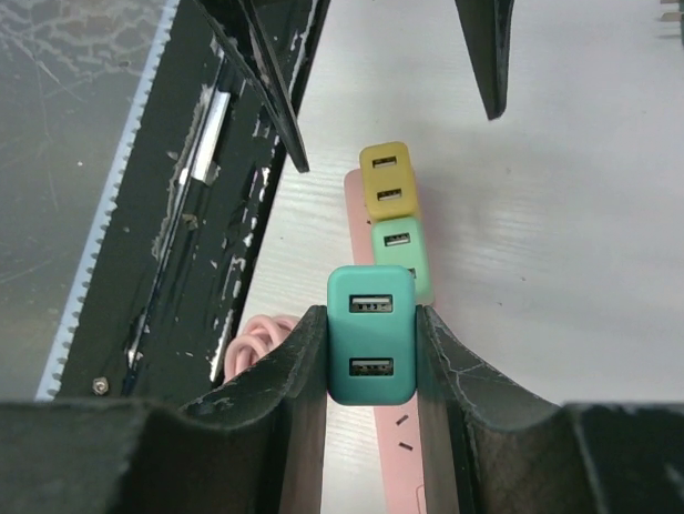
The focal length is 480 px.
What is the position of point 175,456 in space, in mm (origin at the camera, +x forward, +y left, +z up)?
(44, 15, -18)

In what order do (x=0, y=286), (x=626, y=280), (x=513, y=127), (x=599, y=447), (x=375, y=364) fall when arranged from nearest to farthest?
(x=599, y=447) < (x=375, y=364) < (x=626, y=280) < (x=513, y=127) < (x=0, y=286)

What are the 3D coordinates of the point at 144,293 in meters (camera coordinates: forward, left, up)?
(0.340, 0.135, -0.025)

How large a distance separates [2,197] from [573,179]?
16.54 inches

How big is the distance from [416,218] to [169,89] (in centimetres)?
24.4

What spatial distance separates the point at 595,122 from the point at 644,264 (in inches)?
3.70

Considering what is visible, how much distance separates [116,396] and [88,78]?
0.251 meters

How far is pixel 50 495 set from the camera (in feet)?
0.106

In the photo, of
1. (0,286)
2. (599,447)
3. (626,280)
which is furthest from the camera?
(0,286)

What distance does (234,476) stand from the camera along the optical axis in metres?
0.054

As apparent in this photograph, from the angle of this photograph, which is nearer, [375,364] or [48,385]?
[375,364]

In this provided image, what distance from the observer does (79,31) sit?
16.14 inches

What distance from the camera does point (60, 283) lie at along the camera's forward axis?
1.184 ft

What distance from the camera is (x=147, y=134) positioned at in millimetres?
369

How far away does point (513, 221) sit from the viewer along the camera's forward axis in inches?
11.43

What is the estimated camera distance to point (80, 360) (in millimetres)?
341

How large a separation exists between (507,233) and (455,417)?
0.792 ft

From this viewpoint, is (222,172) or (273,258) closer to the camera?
(273,258)

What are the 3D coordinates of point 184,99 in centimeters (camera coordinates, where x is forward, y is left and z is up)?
(36.8, 11.7, 11.8)

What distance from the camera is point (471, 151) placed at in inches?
12.10

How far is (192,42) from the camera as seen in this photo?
1.236ft

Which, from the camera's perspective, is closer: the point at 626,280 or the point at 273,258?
the point at 626,280

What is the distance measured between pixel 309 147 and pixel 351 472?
21.3 centimetres
